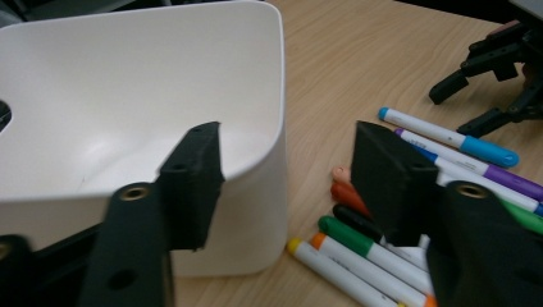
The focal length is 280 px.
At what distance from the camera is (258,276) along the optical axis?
0.748 feet

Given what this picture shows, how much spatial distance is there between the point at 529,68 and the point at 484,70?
3.8cm

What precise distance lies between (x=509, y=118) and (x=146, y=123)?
1.260ft

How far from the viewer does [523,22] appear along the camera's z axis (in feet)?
0.80

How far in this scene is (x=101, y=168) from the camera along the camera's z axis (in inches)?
12.56

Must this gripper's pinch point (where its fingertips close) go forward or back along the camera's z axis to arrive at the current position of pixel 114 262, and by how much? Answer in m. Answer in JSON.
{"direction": "back", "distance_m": 0.054}

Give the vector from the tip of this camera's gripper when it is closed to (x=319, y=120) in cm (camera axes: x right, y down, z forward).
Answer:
(5.3, -3.5, 22.8)

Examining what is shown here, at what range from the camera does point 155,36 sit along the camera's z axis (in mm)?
285

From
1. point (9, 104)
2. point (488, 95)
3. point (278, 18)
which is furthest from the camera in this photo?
point (488, 95)

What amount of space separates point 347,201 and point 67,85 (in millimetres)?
324

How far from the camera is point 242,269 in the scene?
0.21 metres

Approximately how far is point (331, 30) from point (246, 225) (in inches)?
16.37

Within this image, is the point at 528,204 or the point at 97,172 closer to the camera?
the point at 528,204

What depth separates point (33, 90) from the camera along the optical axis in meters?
0.29

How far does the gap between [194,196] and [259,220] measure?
9.8cm

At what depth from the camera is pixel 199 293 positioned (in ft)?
0.74

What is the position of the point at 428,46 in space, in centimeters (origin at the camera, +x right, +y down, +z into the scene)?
(23.6, -16.1, 41.5)

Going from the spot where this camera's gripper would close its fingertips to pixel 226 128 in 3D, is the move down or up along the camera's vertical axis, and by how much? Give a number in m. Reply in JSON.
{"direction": "up", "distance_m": 0.025}

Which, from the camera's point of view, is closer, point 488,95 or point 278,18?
point 278,18

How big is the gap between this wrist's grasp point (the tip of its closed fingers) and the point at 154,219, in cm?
5.7

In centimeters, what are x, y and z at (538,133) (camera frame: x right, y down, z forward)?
(28.3, -2.1, 29.3)

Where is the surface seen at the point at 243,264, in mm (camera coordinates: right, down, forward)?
(-20, 82, 205)

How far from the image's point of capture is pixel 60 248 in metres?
0.07

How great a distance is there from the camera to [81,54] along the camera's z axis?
0.968 feet

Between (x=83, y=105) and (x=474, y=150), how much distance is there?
1.391ft

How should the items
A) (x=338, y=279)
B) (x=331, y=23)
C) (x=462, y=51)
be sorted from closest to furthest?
1. (x=338, y=279)
2. (x=462, y=51)
3. (x=331, y=23)

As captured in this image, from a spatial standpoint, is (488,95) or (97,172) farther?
(488,95)
